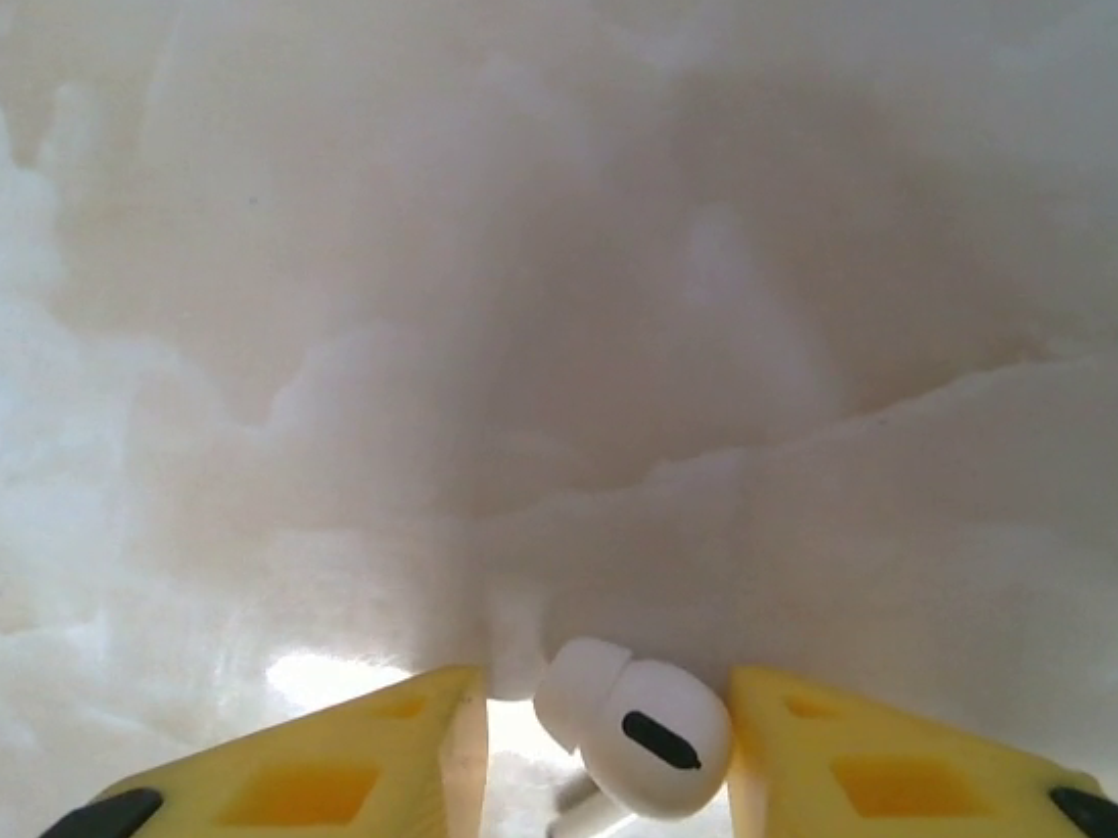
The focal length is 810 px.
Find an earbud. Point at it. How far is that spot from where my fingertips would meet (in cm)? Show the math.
Where the fingertips would meet: at (606, 704), depth ≈ 9.3 cm
Earbud: at (648, 728), depth ≈ 8.3 cm
Forward = object depth - fingertip depth = 8.3 - 9.3 = -1.0 cm
Right of the fingertips ≈ 0.4 cm
Down from the fingertips ≈ -0.1 cm
Total distance = √(forward² + right² + down²) = √((-1.0)² + 0.4² + (-0.1)²) = 1.1 cm
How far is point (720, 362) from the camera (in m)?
0.085
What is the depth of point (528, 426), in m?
0.089
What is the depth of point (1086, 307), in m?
0.079
